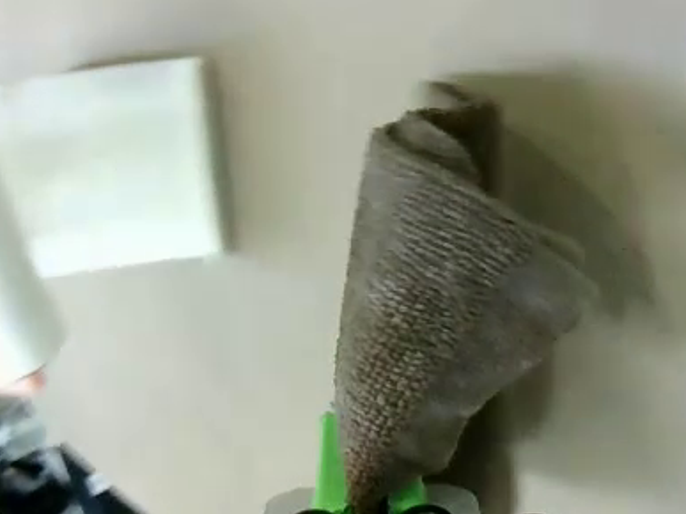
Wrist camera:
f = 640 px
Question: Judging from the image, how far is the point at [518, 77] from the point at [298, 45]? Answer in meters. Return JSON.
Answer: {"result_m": 0.104}

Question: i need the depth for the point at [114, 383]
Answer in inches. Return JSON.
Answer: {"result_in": 20.7}

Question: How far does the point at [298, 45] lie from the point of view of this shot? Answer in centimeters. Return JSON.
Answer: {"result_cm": 27.4}

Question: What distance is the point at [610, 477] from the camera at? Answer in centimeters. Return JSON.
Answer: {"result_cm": 24.0}

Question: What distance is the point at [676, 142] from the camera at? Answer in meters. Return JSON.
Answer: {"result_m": 0.185}

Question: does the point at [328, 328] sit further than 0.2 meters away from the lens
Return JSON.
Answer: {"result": true}

